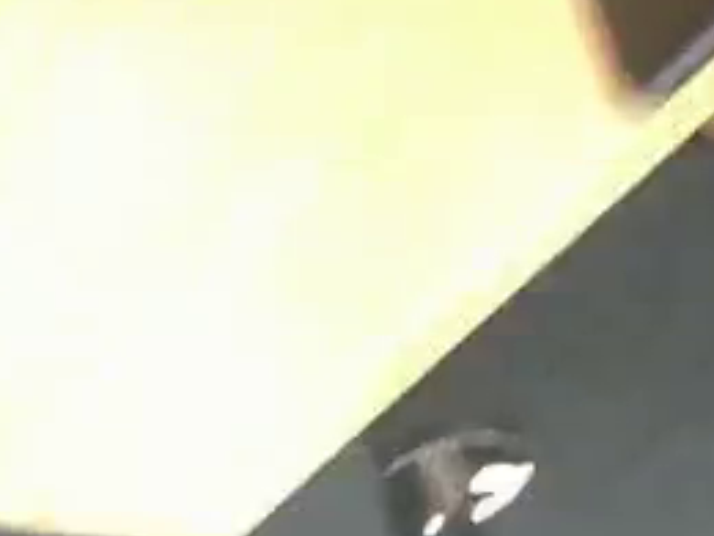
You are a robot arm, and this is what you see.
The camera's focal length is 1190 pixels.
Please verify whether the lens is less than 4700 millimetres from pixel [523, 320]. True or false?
true
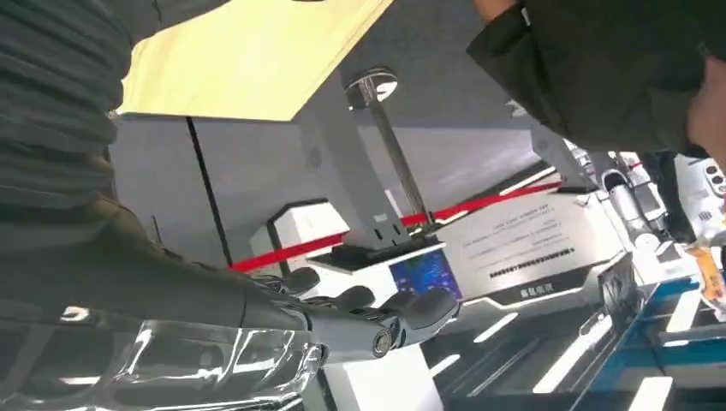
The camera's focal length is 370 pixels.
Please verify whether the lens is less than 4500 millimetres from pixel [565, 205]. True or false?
false
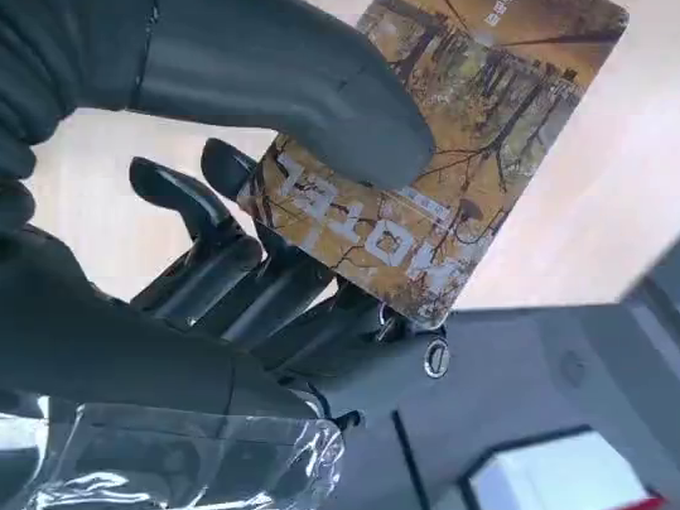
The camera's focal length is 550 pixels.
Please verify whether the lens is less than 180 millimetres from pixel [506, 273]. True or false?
false
